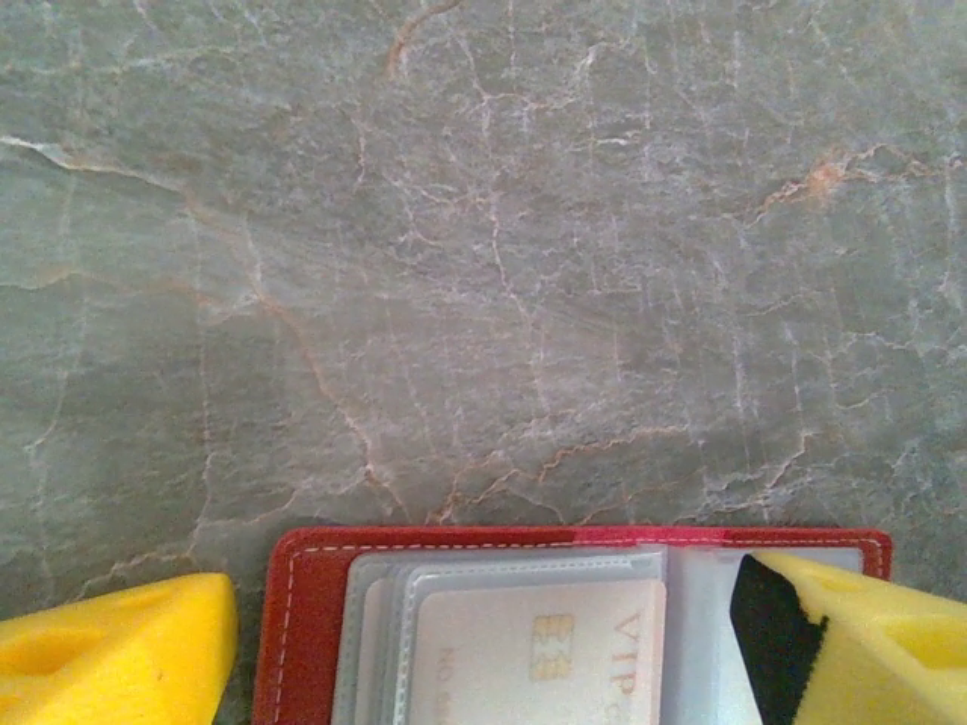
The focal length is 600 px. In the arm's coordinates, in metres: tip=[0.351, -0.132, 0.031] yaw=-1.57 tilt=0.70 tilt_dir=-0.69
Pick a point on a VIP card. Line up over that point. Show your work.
VIP card: at (529, 650)
Where the gripper would land: (456, 568)
Offset right in the picture: about 0.013 m
Offset up in the picture: about -0.015 m
Picture right, in the arm's axes = (cos(yaw), sin(yaw)) = (cos(-1.57), sin(-1.57)) = (0.001, -1.000)
Picture up, in the arm's axes = (-sin(yaw), cos(yaw)) = (1.000, 0.001)
Move = offset right * picture right + offset up * picture up = 0.013 * (0.001, -1.000) + (-0.015) * (1.000, 0.001) = (-0.015, -0.013) m
New position = tip + move = (0.351, -0.132) + (-0.015, -0.013) = (0.336, -0.145) m
Distance to move = sqrt((-0.015)^2 + (-0.013)^2) = 0.01985 m
Lined up already (within 0.02 m)? 0.01985 < 0.02, so yes
